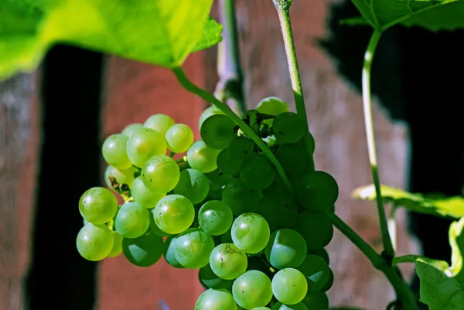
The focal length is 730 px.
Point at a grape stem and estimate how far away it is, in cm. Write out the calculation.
Pixel: (372, 142)
Endpoints: (373, 32), (387, 255)
Size in the image = sqrt((387 - 373)^2 + (255 - 32)^2) = 223 px
True size ≈ 8.8 cm
Depth = focal length * true size / size in the image = 730 * 8.8 / 223 = 28.8 cm
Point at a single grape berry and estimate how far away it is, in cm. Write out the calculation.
Pixel: (97, 205)
Endpoints: (79, 204), (117, 206)
Size in the image = sqrt((117 - 79)^2 + (206 - 204)^2) = 38 px
True size ≈ 1.3 cm
Depth = focal length * true size / size in the image = 730 * 1.3 / 38 = 25.0 cm
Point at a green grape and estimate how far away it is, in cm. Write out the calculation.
Pixel: (285, 249)
Endpoints: (266, 256), (305, 242)
Size in the image = sqrt((305 - 266)^2 + (256 - 242)^2) = 41 px
True size ≈ 1.4 cm
Depth = focal length * true size / size in the image = 730 * 1.4 / 41 = 24.9 cm
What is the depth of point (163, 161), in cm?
24.4
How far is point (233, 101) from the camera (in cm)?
32.2
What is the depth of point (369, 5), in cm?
27.5
